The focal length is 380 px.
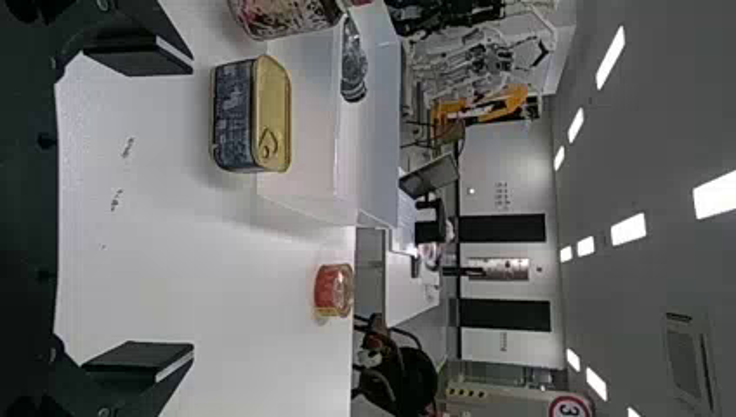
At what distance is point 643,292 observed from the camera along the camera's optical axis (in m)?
4.489

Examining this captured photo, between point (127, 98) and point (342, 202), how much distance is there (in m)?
0.199

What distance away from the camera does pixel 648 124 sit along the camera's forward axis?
169.55 inches

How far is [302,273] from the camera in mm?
480

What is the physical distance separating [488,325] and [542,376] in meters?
1.649

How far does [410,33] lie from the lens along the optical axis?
3.391 m

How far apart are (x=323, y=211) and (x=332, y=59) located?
0.171 meters

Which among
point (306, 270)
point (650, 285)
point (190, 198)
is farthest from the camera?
point (650, 285)

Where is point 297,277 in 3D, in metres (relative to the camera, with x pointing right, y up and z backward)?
(-0.094, -0.087, -0.466)

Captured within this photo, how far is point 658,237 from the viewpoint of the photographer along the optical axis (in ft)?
13.325

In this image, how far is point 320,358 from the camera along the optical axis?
52.4 centimetres

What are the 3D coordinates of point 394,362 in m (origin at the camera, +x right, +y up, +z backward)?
(0.098, -0.724, -1.749)

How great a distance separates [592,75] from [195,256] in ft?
24.633

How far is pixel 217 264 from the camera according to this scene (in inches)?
12.93

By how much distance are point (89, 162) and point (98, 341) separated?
0.108 metres

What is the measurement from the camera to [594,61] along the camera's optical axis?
6197 millimetres

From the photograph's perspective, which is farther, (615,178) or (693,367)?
(615,178)

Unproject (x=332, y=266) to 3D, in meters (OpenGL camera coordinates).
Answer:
(-0.058, -0.083, -0.525)

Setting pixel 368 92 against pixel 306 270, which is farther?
pixel 368 92

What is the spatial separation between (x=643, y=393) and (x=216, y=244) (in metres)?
5.807

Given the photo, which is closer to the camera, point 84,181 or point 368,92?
point 84,181

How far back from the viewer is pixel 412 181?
61.57 inches

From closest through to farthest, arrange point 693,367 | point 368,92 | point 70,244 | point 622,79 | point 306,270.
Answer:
point 70,244, point 306,270, point 368,92, point 693,367, point 622,79
